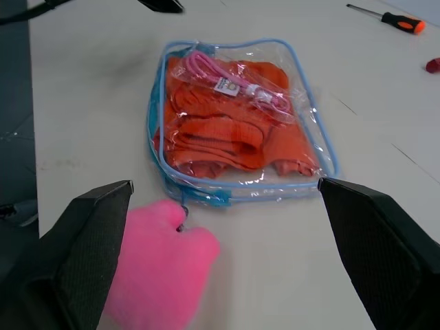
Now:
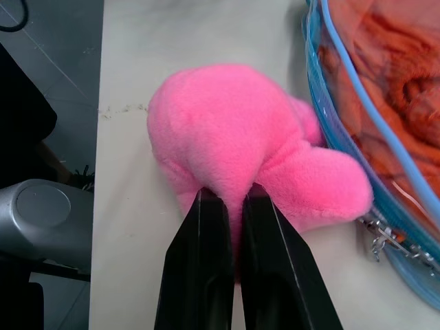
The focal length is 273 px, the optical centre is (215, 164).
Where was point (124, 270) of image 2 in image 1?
hidden
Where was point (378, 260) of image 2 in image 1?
hidden
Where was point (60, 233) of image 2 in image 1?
out of view
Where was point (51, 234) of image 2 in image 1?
out of view
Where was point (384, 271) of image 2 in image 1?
hidden
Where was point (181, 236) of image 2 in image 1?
on the gripper
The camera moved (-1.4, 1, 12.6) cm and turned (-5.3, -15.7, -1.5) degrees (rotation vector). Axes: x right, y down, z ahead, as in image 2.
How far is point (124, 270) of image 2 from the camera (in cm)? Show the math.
In image 1: hidden, so can't triangulate
Depth by eye ≈ 13.0 cm
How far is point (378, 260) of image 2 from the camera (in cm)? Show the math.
In image 1: hidden, so can't triangulate
Depth by eye ≈ 11.9 cm
